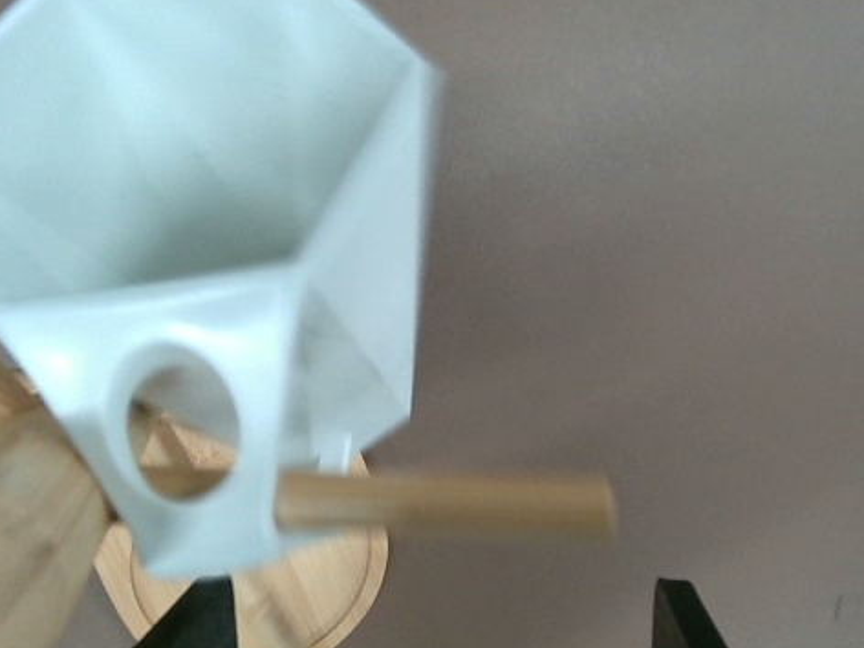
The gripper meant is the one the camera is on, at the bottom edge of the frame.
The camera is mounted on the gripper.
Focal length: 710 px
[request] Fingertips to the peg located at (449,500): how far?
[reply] I'd put it at 2.5 inches.
